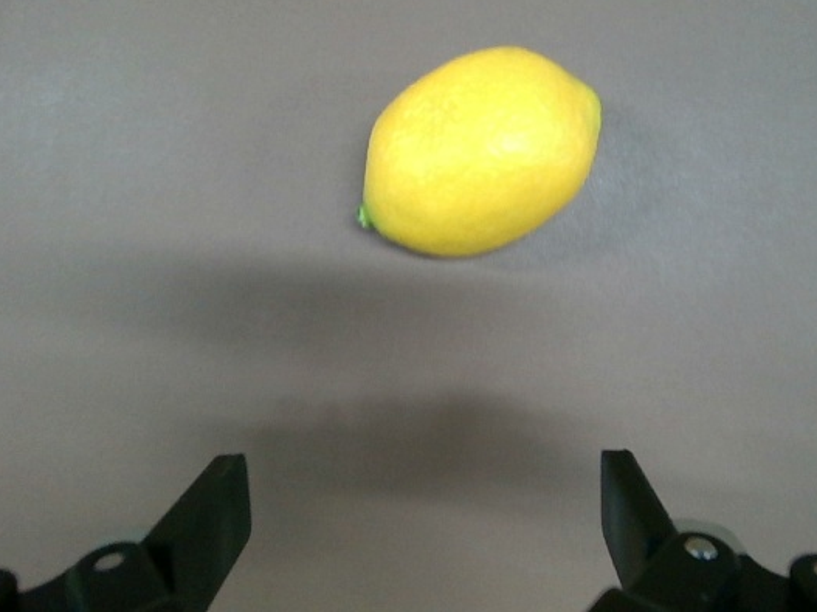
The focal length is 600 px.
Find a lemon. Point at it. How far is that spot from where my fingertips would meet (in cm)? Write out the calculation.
Where the fingertips would meet: at (426, 461), depth: about 16.4 cm
Lemon: at (484, 147), depth: about 17.9 cm
Forward = object depth - fingertip depth = 17.9 - 16.4 = 1.5 cm
Right of the fingertips: about 1.6 cm
Down from the fingertips: about -8.8 cm
Straight-line distance = sqrt(forward^2 + right^2 + down^2) = sqrt(1.5^2 + 1.6^2 + (-8.8)^2) = 9.1 cm
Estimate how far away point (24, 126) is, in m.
0.232
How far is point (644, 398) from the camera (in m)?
0.222
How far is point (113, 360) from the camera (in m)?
0.228
